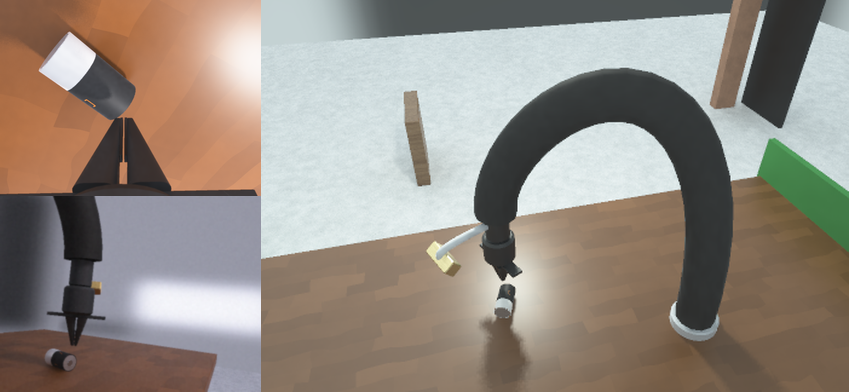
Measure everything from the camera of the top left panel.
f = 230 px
How long would a straight line from the spot at 81,107 to the battery at pixel 88,77 be? Report lengths in cm. 6.1 centimeters
Find the depth of the battery at pixel 88,77. Report lengths in cm. 14.9 centimeters
Which is further off, the spot at 47,150 or the spot at 18,51? the spot at 47,150
Measure the spot at 210,65 to the spot at 18,51, straight line. Report lengths in cm. 14.6 centimeters
What's the camera's distance to the spot at 257,12? Report lengths in cm. 15.5 centimeters
